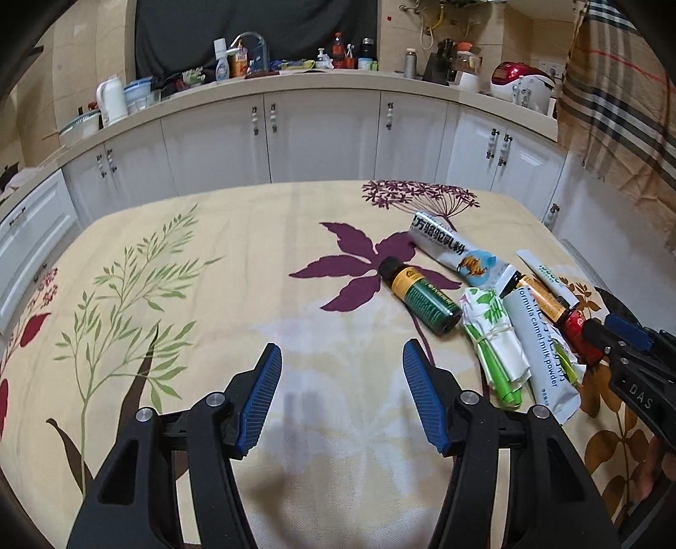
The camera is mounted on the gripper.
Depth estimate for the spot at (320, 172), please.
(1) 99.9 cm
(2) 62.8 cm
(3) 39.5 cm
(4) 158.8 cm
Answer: 1
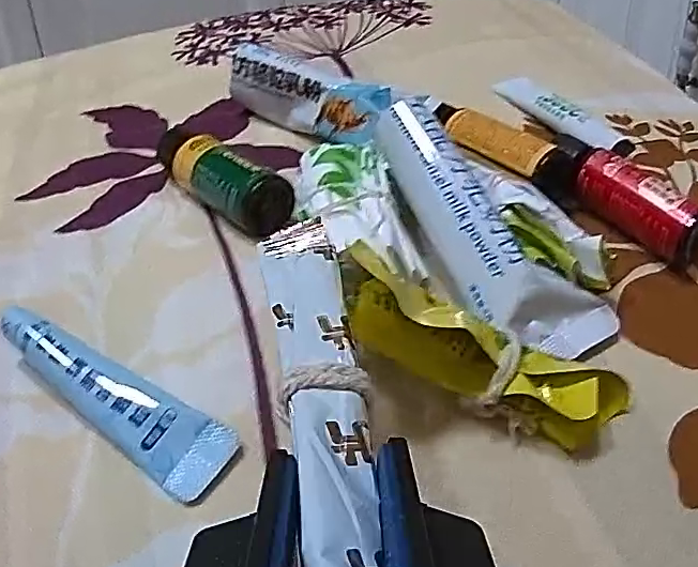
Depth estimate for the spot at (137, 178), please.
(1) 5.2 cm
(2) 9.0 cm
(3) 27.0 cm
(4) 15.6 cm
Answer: 3
